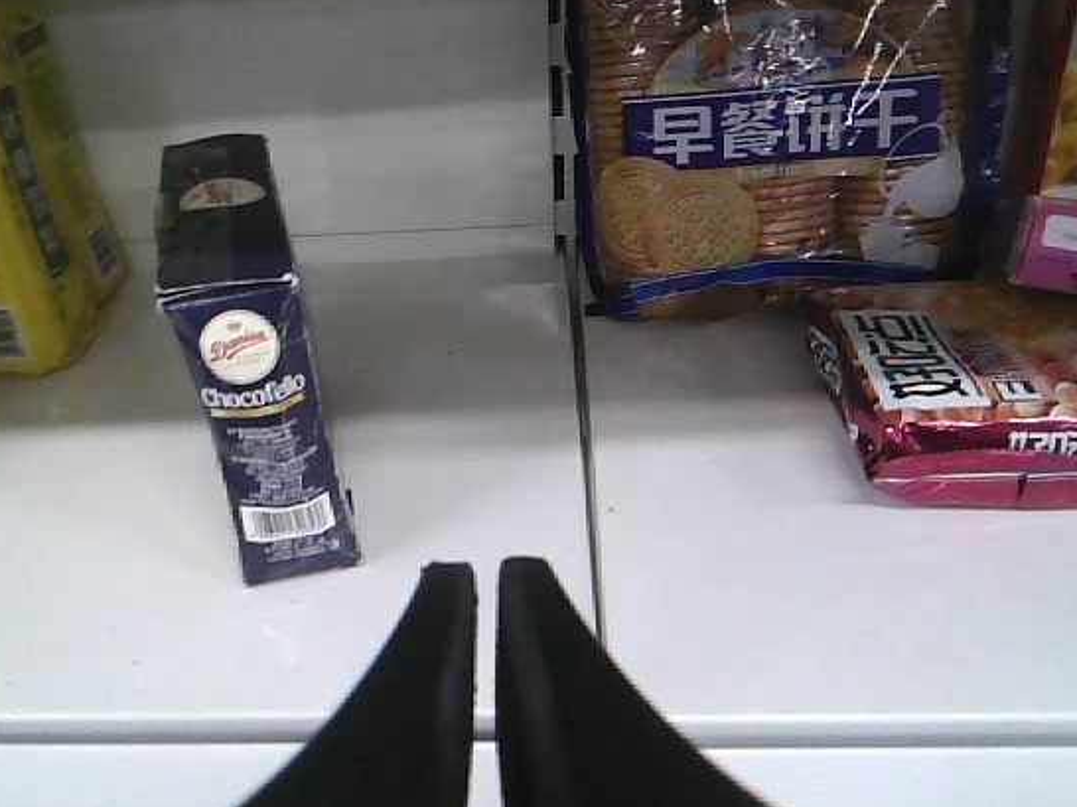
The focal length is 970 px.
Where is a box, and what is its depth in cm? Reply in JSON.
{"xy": [231, 296], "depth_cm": 29.0}
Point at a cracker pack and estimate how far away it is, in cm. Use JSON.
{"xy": [770, 99], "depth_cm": 43.6}
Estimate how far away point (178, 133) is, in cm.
54.9
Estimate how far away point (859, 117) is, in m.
0.436
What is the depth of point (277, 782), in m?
0.071
